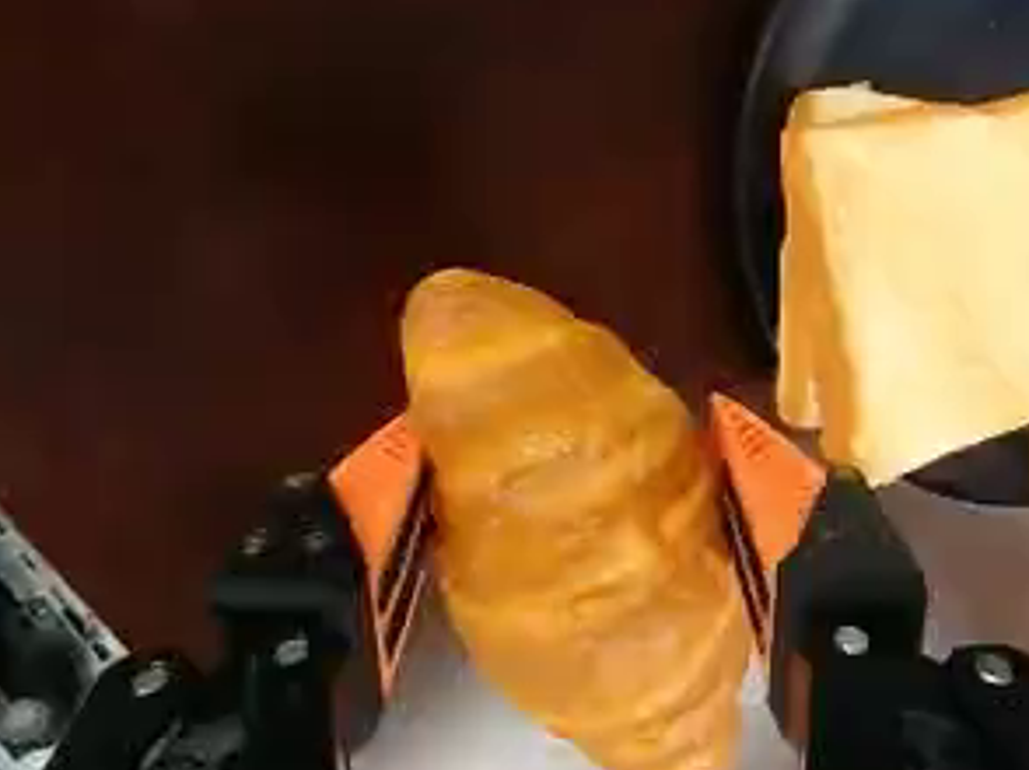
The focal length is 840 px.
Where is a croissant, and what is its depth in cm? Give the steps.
Location: (582, 540)
Edges: (437, 568), (715, 509)
Size in pixels = √((715 - 437)² + (568 - 509)²) = 284 px
True size ≈ 5.8 cm
Distance from the camera = focal length × true size / size in pixels = 840 × 5.8 / 284 = 17.2 cm
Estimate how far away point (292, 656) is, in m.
0.120
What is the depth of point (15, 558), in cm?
88.9
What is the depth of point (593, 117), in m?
0.276
